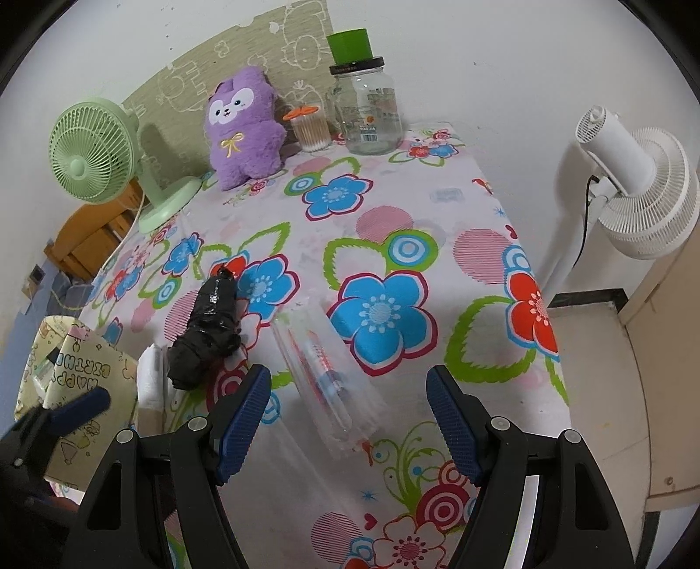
Question: How far is pixel (496,134) from me, looking through this camera?
Answer: roughly 397 mm

Question: Check: pixel (281,395) nearer than 100 mm to camera? Answer yes or no.
Answer: no

Question: Which has the larger distance to the camera, pixel (315,116) or pixel (269,256)?
Answer: pixel (315,116)

Question: From where this photo was taken, how far away is pixel (496,303)?
Answer: roughly 173 mm

Question: Pixel (317,81) is less than 200 mm from camera, true? Answer yes or no.
Answer: no

Question: How far does pixel (276,419) lie from the point of view of this shot?
Answer: roughly 163 mm

Question: Give me the direct distance from pixel (276,419) to pixel (496,303).
Answer: roughly 173 mm

